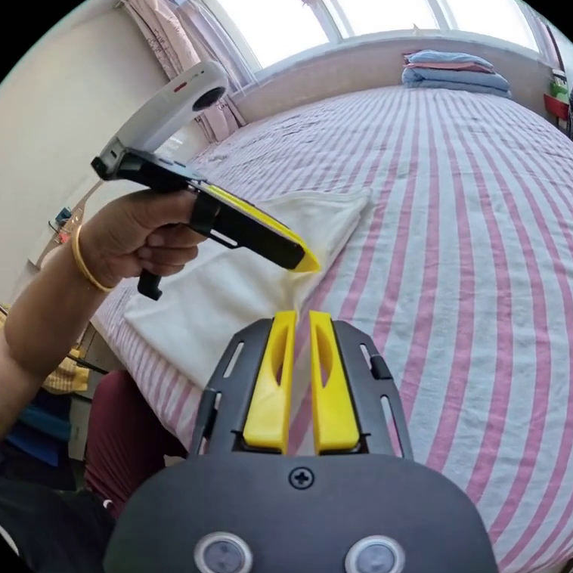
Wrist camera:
How far off is pixel (151, 369) from whoever took this picture?
32.4 centimetres from the camera.
How much distance separates the camera from pixel (338, 188)?
Pixel (338, 188) sits about 39.9 centimetres away.
Between pixel (465, 439) and pixel (332, 185), which is further from where the shot was taken?
It's pixel (332, 185).
Work out how far pixel (174, 150) is from the camera's viewpoint.
Maybe 184.3 centimetres.
Tell me the distance between the camera and pixel (459, 182).
Approximately 26.1 centimetres.
What's the z-distance of pixel (447, 431) from the camera?
Somewhere near 11.1 centimetres.
